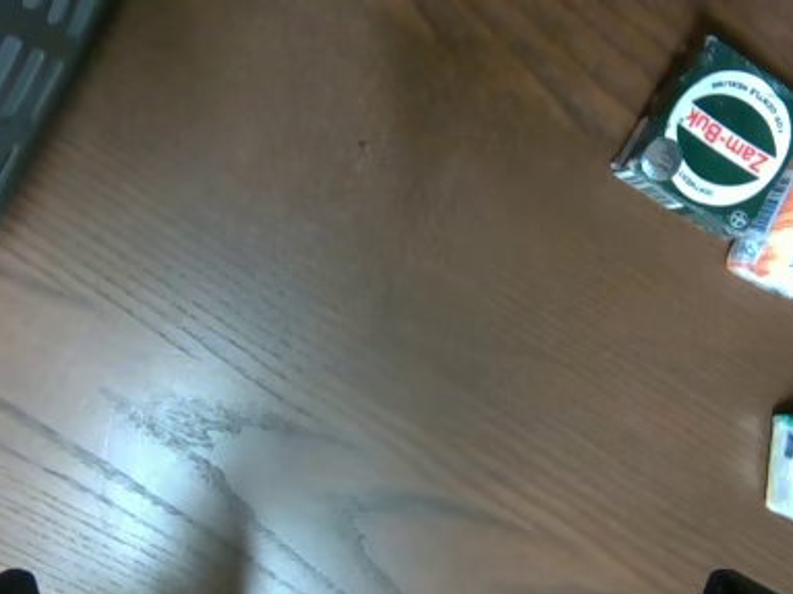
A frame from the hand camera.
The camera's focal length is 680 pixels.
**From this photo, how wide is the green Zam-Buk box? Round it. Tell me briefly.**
I'd put it at 0.07 meters.

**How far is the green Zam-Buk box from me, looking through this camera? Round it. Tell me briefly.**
Its depth is about 0.29 meters.

